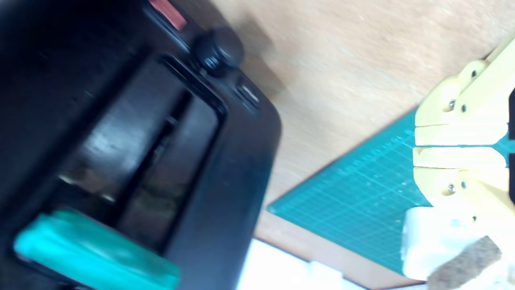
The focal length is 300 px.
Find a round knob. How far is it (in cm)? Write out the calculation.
Position in the image: (219, 52)
Endpoints: (199, 63), (240, 40)
Size in the image = √((240 − 199)² + (63 − 40)²) = 47 px
True size ≈ 3.6 cm
Distance from the camera = focal length × true size ÷ size in the image = 300 × 3.6 ÷ 47 = 23.0 cm
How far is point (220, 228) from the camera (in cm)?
20.4
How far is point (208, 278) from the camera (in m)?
0.188
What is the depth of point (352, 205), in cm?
45.3
